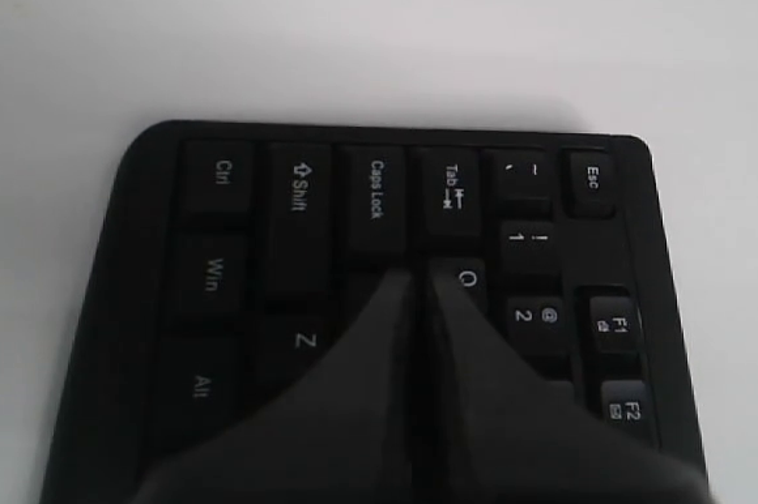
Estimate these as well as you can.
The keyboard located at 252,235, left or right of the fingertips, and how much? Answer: left: 4cm
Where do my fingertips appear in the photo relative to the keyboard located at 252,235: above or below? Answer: below
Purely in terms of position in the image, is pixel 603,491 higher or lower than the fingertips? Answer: lower
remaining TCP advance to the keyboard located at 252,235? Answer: approximately 4cm
